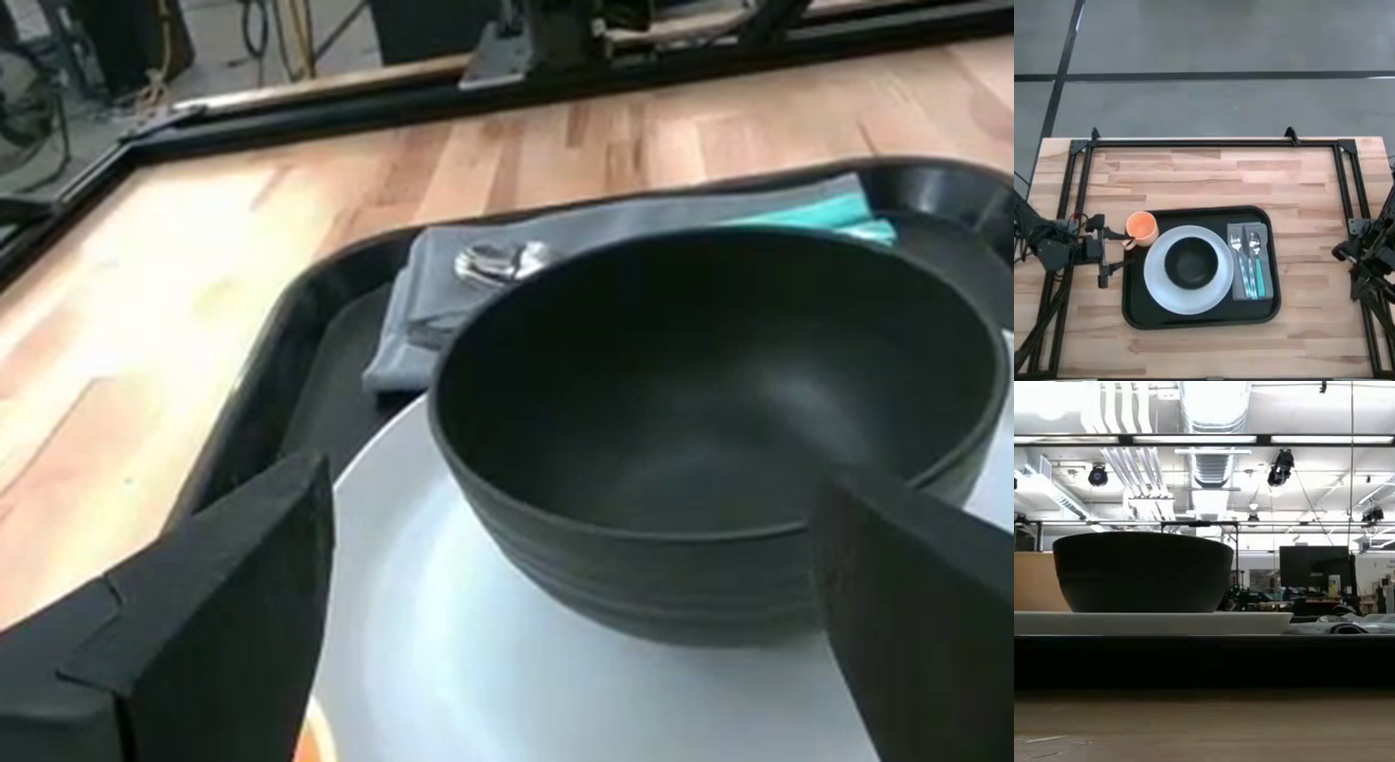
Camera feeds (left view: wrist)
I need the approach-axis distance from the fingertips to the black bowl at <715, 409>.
209 mm
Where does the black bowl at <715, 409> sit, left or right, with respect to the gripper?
right
